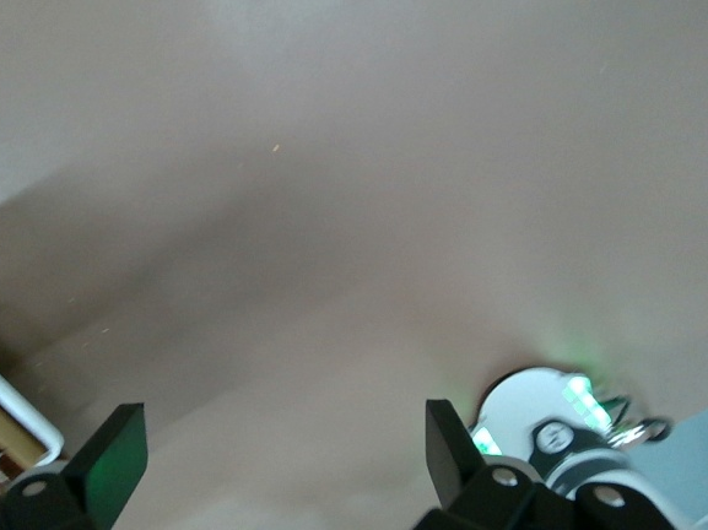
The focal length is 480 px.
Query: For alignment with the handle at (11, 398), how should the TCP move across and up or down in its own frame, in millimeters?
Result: 280 millimeters left, 126 millimeters down
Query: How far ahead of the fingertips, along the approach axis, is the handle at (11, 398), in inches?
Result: around 10.8 inches
